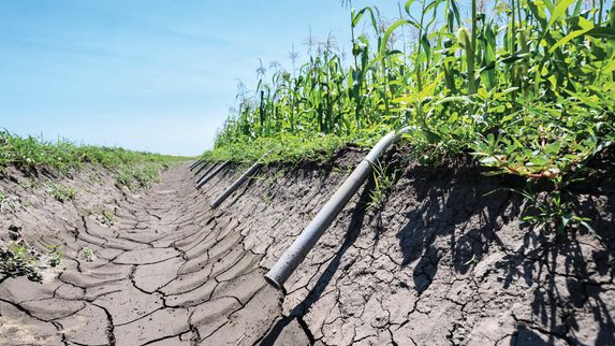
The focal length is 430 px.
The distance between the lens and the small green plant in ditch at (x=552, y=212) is one hundred twenty-nine centimetres.
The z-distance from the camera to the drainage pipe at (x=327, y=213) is one hundred eighty-five centimetres.
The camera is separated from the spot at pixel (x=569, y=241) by one hundred twenty-two centimetres.
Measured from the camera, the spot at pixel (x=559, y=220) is one hundred twenty-seven centimetres away.
